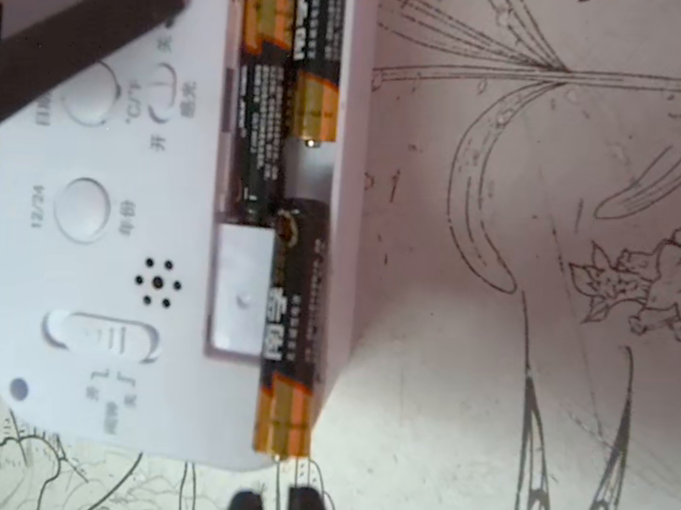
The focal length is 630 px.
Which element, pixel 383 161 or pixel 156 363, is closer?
pixel 156 363

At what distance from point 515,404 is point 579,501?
0.083 ft

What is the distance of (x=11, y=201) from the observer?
5.03 inches

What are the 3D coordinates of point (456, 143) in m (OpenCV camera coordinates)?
(0.028, -0.027, 0.160)

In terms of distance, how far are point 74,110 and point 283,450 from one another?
0.075 metres

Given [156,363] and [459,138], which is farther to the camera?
[459,138]

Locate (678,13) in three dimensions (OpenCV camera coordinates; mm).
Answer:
(77, -53, 151)

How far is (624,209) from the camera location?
15.8 centimetres

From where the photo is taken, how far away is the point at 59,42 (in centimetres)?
9.9

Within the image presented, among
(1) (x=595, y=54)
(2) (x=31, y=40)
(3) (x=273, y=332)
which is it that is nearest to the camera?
(2) (x=31, y=40)

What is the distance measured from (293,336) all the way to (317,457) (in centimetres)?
6.4

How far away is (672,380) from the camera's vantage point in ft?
0.531

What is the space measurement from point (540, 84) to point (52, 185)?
0.115 meters

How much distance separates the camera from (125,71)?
0.396ft

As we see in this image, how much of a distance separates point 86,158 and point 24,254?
2.4 cm

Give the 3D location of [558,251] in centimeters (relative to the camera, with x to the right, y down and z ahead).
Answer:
(5.1, -0.2, 16.1)

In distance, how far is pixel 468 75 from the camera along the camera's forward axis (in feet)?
0.518

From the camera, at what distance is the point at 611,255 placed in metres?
0.160

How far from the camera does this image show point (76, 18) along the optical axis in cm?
10.0

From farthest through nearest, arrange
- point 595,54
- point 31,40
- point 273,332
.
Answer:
point 595,54 > point 273,332 > point 31,40

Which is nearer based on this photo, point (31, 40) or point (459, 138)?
point (31, 40)

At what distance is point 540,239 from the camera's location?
0.161m

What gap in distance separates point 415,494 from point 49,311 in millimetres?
101
